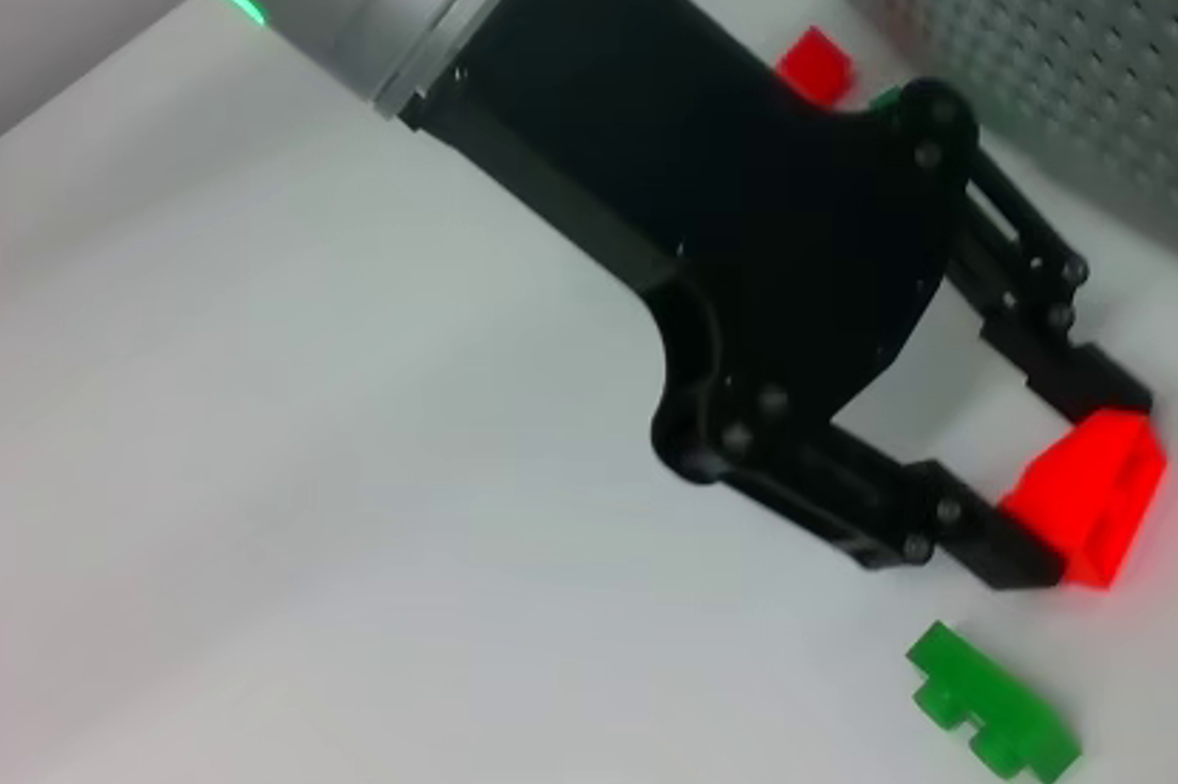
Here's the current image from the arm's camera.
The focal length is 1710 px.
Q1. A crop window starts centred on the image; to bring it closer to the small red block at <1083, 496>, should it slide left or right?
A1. right

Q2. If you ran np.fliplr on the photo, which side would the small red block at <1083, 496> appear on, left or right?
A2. left

